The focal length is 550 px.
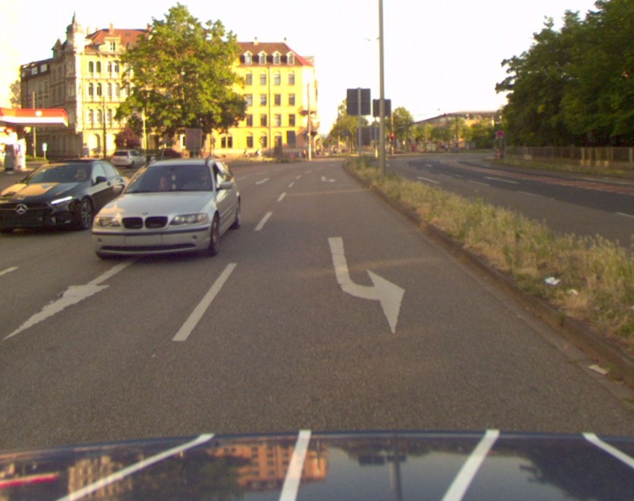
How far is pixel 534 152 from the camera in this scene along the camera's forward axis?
5222 cm

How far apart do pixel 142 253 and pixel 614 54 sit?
32.9 m

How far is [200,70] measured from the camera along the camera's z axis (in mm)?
51076

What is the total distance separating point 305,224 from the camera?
11942mm

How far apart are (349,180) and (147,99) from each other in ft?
137

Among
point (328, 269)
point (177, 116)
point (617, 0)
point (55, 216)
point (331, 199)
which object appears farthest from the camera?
point (177, 116)

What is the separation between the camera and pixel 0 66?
2093 inches

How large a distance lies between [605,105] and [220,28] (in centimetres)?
3858

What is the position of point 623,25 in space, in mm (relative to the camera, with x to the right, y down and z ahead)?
(17297, -12739, 29978)

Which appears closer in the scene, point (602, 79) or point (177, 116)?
point (602, 79)

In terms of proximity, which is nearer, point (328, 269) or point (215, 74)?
point (328, 269)

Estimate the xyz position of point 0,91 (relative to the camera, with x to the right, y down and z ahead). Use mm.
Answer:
(-32036, -16077, 53359)

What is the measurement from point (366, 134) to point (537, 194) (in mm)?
41677

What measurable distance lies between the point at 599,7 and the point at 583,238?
28836 millimetres

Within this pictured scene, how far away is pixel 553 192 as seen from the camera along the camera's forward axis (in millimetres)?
18467

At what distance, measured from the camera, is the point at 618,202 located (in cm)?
1568

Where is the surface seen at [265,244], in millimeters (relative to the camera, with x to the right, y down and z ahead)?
(-919, -170, 9755)

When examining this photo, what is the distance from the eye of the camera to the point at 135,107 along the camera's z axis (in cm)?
5664

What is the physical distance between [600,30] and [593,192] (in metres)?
17.8

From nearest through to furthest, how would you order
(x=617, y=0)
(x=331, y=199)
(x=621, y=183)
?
(x=331, y=199) < (x=621, y=183) < (x=617, y=0)

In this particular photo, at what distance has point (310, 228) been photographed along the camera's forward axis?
11430 millimetres

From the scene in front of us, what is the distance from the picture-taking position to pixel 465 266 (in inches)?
285

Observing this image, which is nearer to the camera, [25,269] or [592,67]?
[25,269]
